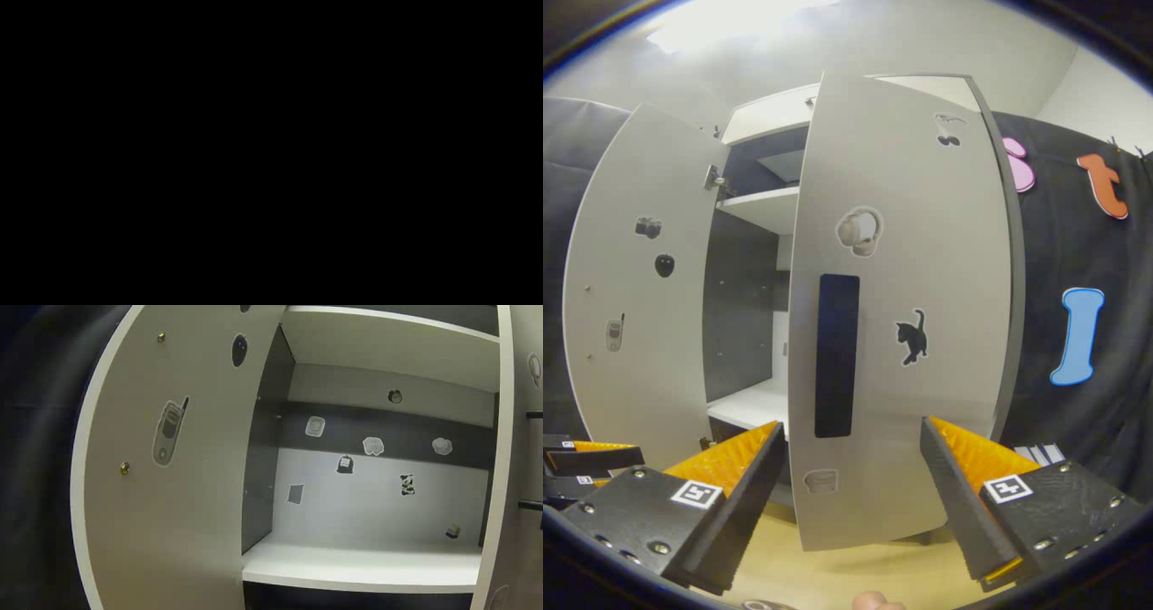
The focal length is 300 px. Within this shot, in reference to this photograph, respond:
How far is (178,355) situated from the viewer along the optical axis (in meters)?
0.194

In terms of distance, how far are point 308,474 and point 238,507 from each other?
1.034ft

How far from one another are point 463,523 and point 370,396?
40.6 centimetres

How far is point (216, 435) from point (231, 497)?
0.091 m

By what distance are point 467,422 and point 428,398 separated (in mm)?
112

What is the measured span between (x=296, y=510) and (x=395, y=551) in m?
0.254

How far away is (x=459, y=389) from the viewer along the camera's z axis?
1.868 ft

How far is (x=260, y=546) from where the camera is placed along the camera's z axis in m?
0.505

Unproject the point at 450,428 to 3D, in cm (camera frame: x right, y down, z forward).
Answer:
(39.3, -8.9, 57.0)

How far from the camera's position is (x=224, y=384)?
0.285 metres

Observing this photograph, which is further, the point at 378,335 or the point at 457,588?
the point at 378,335

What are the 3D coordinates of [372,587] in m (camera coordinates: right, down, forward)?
(0.115, 0.182, 0.310)

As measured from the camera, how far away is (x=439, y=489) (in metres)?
0.569

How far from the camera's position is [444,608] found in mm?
482

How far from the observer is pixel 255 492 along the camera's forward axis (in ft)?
1.623

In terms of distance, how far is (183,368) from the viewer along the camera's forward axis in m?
0.205

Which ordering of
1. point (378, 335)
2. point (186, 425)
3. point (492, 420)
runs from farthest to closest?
point (492, 420), point (378, 335), point (186, 425)

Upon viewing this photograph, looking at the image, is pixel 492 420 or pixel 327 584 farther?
pixel 492 420

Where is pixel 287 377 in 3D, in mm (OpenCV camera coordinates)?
(22, -196, 623)

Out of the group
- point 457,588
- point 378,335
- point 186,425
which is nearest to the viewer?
point 186,425

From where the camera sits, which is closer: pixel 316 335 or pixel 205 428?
pixel 205 428

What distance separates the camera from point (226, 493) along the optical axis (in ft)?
1.065

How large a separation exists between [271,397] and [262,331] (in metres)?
0.185
